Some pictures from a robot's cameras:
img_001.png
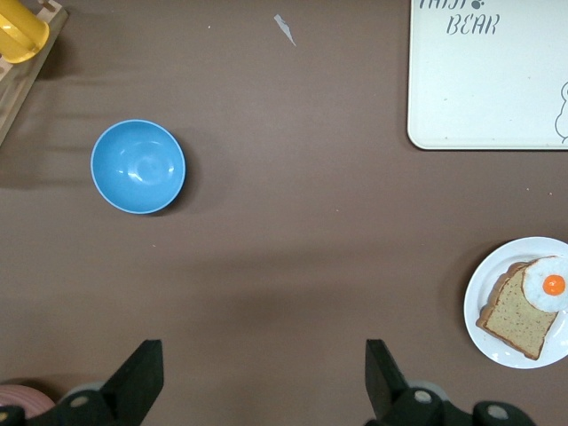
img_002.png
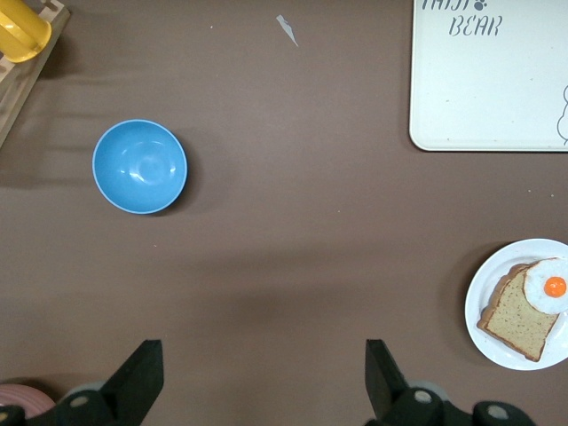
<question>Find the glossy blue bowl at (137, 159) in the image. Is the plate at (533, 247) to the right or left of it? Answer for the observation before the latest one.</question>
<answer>right</answer>
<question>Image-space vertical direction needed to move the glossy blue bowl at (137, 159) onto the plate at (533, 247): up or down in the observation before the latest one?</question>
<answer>down</answer>
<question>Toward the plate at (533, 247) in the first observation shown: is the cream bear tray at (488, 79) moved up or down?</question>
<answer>down</answer>
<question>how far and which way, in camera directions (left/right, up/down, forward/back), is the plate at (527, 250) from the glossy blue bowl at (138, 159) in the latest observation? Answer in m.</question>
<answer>right by 0.616m / down by 0.143m / forward by 0.026m</answer>
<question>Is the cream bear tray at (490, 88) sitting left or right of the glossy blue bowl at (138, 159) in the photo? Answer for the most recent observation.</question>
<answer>right</answer>
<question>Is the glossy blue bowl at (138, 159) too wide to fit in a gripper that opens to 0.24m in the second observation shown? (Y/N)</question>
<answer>N</answer>
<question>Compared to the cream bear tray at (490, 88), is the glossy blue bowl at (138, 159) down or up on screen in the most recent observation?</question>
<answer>down</answer>
